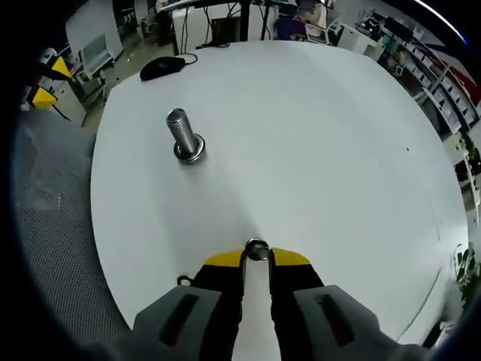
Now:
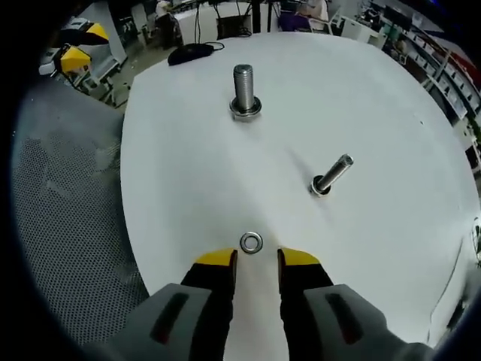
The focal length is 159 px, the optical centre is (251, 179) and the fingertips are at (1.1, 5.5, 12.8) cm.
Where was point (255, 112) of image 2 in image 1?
[197, 155]
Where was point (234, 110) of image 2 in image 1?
[178, 153]
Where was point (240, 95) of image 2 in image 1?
[181, 141]
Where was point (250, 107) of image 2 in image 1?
[193, 150]
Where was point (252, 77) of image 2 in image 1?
[188, 123]
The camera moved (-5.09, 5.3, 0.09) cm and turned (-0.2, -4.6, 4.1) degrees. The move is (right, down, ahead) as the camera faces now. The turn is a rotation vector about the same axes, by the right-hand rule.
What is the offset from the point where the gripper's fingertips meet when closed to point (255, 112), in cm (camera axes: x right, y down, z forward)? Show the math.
Match in image 1: (197, 155)
Lens distortion: small
Corrected for the turn = (197, 155) rotated by (0.2, 4.6, -4.1) degrees = (209, 158)
Disparity in x = 209 - 255 = -46 px
Pixels from centre = 209 - 251 = -42 px
Depth = (focal length × move right - pixels from centre × move ahead) / disparity = (159 × (-5.09) - (-42) × 0.09) / (-46) = (-809.31 - (-3.78)) / (-46) = -805.53 / (-46) = 17.5 cm
Right of the camera ≈ 0.5 cm
Down from the camera ≈ -7.8 cm
Offset = (right, down, depth) - fingertips = (0.5, -7.8, 17.5) - (1.1, 5.5, 12.8) = (-0.6, -13.3, 4.7) cm
Between the fingers? no
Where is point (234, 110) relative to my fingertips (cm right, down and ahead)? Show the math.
Match in image 1: (178, 153)
Lens distortion: small
Corrected for the turn = (178, 153) rotated by (0.2, 4.6, -4.1) degrees = (191, 158)
Disparity in y = 158 - 110 = 48 px
Pixels from centre = 158 - 179 = -21 px
Depth = (focal length × move down - pixels from centre × move ahead) / disparity = (159 × 5.3 - (-21) × 0.09) / 48 = (842.7 - (-1.89)) / 48 = 844.59 / 48 = 17.6 cm
Right of the camera ≈ -2.1 cm
Down from the camera ≈ -8.1 cm
Offset = (right, down, depth) - fingertips = (-2.1, -8.1, 17.6) - (1.1, 5.5, 12.8) = (-3.2, -13.6, 4.8) cm
Between the fingers? no
